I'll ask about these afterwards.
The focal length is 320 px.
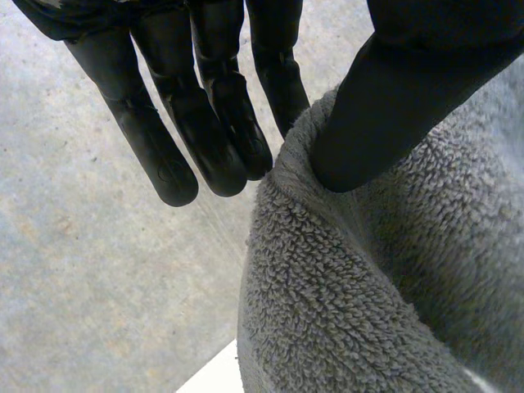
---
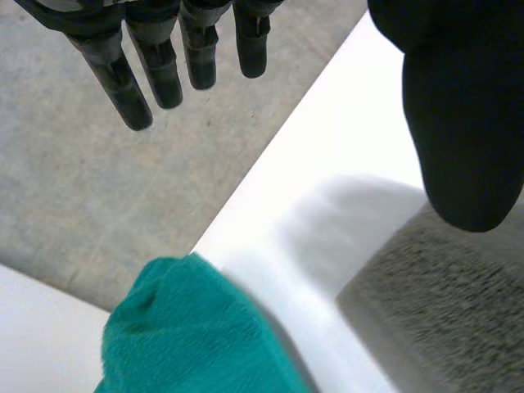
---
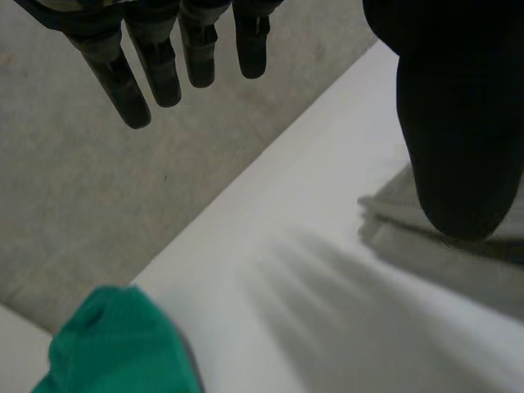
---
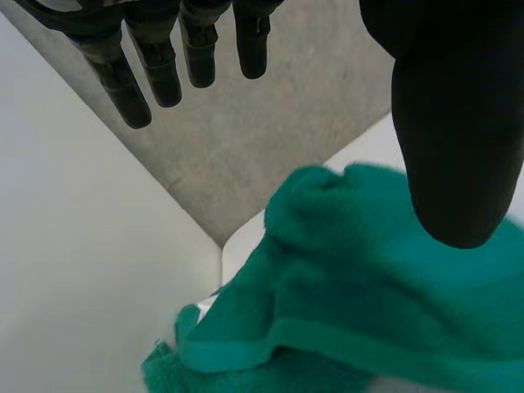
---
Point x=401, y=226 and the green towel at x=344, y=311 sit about 64 millimetres from each other.
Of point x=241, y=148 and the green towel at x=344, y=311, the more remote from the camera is point x=241, y=148.
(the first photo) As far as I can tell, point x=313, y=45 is 863 millimetres from the camera.
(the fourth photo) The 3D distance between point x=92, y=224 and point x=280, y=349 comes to 226 millimetres.
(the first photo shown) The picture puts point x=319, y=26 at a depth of 876 millimetres.
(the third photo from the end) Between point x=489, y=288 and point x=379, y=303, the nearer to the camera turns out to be point x=489, y=288.
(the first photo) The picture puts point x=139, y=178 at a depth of 677 millimetres.
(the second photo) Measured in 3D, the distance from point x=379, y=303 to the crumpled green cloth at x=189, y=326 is 114 millimetres.
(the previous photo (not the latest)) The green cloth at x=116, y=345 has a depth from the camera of 287 millimetres.
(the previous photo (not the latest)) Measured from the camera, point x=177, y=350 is 285 millimetres away.
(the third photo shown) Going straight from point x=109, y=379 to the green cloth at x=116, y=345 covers 29 millimetres.
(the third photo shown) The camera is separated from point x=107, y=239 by 614 millimetres.
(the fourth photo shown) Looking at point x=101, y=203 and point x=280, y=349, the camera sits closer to point x=280, y=349.
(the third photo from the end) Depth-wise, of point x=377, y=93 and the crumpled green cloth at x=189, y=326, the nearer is the crumpled green cloth at x=189, y=326.
